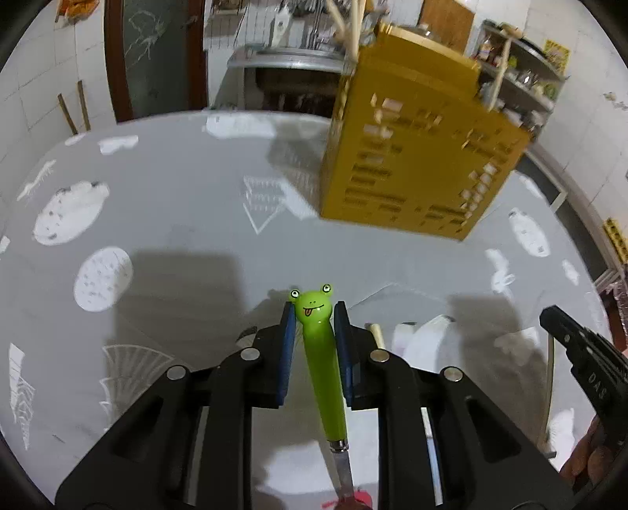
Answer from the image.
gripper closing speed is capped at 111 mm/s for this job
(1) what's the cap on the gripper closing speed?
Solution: 111 mm/s
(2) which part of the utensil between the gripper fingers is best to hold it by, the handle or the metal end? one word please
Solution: handle
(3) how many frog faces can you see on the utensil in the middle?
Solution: there is one frog face.
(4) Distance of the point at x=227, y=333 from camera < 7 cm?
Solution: No
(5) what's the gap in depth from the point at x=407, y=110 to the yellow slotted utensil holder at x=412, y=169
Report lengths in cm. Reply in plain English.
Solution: Along the optical axis, the yellow slotted utensil holder at x=412, y=169 is offset behind the point at x=407, y=110 by 3.5 cm.
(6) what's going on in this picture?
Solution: a black gripper is reaching over a grey table with white drawn patterns, with a green utensil between its fingers and a big yellow slotted container behind it.
